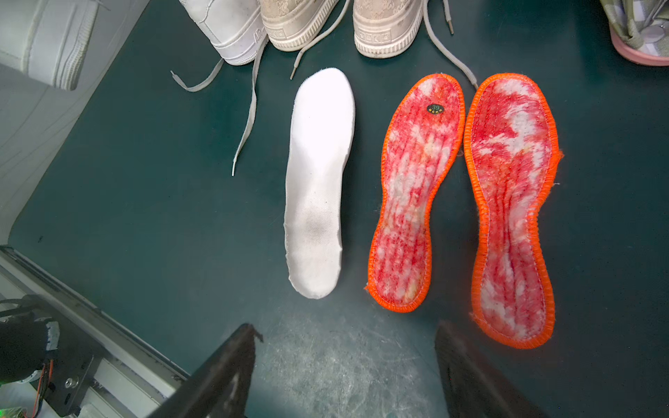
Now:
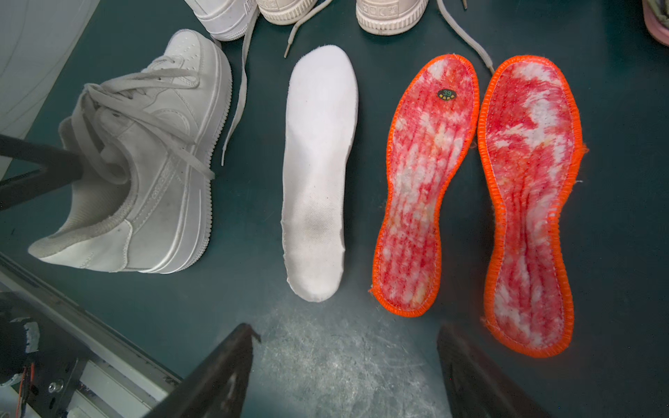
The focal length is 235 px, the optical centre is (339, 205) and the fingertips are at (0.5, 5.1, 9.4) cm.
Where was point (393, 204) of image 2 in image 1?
[387, 208]
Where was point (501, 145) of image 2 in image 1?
[485, 152]
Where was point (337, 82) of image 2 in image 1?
[337, 100]
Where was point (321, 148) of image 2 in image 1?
[321, 158]
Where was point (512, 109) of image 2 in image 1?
[494, 121]
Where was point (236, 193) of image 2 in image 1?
[245, 200]
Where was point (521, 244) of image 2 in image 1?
[504, 242]
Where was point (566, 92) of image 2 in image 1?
[542, 105]
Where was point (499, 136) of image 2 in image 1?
[483, 144]
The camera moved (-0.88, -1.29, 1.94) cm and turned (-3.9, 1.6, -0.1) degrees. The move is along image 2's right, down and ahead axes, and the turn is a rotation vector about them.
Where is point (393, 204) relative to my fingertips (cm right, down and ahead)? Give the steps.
In image 1: (387, 208)
Lens distortion: small
Without the rotation = (387, 208) rotated by (3.9, -1.6, 0.1) degrees = (380, 192)
Disparity in x = 380 - 393 = -13 px
Pixels from centre = 380 - 339 = 41 px
Depth = (focal length · move right - pixels from centre · move ahead) / disparity = (235 · (-0.88) - 41 · 1.94) / (-13) = (-206.8 - 79.54) / (-13) = -286.34 / (-13) = 22.0 cm
Right of the camera = (x - centre x) · depth / focal length = (393 - 339) · 22.0 / 235 = 5.1 cm
Down from the camera = (y - centre y) · depth / focal length = (204 - 205) · 22.0 / 235 = -0.1 cm
From the fingertips = (right, down, depth) - fingertips = (5.1, -0.1, 22.0) - (0.5, 5.1, 9.4) = (4.6, -5.2, 12.6) cm
Between the fingers? no
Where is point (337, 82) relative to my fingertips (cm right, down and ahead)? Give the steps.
In image 1: (337, 100)
Lens distortion: small
Without the rotation = (337, 100) rotated by (3.9, -1.6, 0.1) degrees = (330, 80)
Disparity in x = 330 - 337 = -7 px, too small to triangulate
Depth by eye ≈ 25.3 cm
Right of the camera ≈ -0.2 cm
Down from the camera ≈ -12.3 cm
From the fingertips = (right, down, depth) - fingertips = (-0.2, -12.3, 25.3) - (0.5, 5.1, 9.4) = (-0.7, -17.4, 15.9) cm
Between the fingers? no
